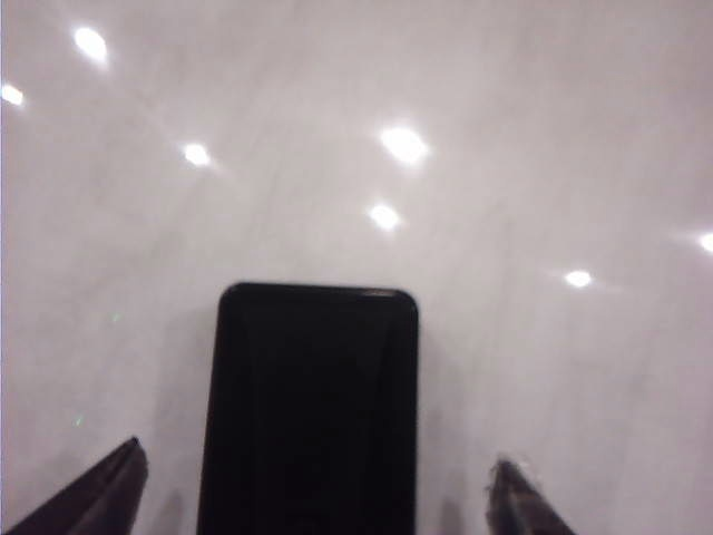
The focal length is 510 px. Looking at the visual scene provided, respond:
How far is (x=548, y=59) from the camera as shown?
0.174 metres

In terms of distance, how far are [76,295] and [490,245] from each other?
0.130 meters

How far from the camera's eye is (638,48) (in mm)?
172

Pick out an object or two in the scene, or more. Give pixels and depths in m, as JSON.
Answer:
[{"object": "whiteboard", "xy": [501, 134], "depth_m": 0.167}, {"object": "black eraser", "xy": [309, 407], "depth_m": 0.130}]

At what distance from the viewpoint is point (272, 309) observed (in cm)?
13.6

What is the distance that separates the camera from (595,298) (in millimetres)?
154

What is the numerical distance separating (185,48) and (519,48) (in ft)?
0.377

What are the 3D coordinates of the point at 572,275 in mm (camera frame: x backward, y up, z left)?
(-156, -3, -64)

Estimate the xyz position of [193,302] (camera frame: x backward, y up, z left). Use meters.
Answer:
(-0.156, -0.011, 0.052)

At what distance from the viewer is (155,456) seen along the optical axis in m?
0.147

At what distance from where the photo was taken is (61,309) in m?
0.157

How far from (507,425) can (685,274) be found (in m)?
0.072

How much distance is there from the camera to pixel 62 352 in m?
0.155

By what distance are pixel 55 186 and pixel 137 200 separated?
0.092ft

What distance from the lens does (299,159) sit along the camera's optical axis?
16.6cm
